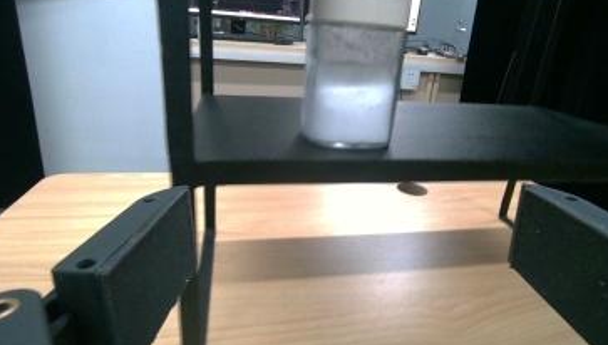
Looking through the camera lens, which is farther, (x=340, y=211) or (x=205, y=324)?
(x=340, y=211)

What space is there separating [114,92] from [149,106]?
138 millimetres

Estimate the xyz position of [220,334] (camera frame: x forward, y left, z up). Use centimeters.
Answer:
(27.3, 6.3, -12.2)

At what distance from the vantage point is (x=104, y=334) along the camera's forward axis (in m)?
0.061

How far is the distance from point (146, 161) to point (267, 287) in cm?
144.7

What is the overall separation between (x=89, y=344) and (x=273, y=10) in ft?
6.675

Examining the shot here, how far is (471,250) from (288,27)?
1.832 m

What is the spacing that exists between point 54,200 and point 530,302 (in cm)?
56.4

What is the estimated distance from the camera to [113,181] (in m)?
0.546

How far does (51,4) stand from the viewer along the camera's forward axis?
134.8 centimetres

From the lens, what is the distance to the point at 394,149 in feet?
0.727

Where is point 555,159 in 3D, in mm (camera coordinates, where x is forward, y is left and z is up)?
(224, -159, 8)

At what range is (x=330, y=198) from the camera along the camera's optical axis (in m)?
0.520

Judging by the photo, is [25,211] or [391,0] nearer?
[391,0]

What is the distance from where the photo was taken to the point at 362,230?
17.25 inches

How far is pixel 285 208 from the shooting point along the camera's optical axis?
479 millimetres

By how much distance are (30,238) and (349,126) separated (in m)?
0.385

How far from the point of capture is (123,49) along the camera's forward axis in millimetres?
1443

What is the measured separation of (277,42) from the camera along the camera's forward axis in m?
1.707

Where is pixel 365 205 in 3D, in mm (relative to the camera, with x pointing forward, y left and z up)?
(507, -87, -46)

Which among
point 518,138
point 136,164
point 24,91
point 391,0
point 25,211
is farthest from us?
point 136,164

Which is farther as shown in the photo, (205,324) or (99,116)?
(99,116)

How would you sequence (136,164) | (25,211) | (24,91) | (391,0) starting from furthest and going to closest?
(136,164), (24,91), (25,211), (391,0)
